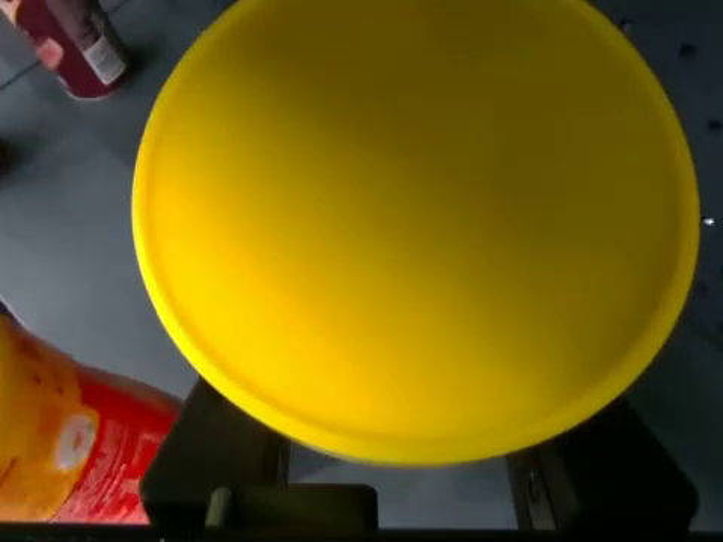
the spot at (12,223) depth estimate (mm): 389
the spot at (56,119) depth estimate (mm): 438
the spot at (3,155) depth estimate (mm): 413
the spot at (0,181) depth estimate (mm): 410
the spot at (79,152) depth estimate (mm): 419
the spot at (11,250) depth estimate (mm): 378
